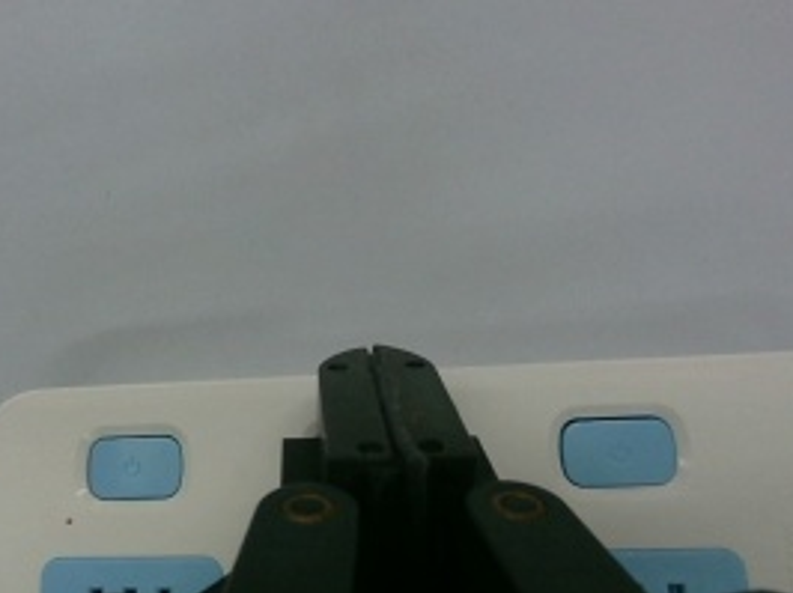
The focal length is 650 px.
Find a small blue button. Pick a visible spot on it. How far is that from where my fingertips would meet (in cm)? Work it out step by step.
Where the fingertips would meet: at (374, 400), depth: about 11.4 cm
Small blue button: at (135, 463), depth: about 11.8 cm
Ahead = object depth - fingertip depth = 11.8 - 11.4 = 0.4 cm
Right of the fingertips: about -4.3 cm
Down from the fingertips: about 1.2 cm
Total distance = sqrt(ahead^2 + right^2 + down^2) = sqrt(0.4^2 + (-4.3)^2 + 1.2^2) = 4.5 cm
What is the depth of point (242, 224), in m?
0.155
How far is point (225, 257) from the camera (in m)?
0.154
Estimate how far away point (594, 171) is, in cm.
14.6
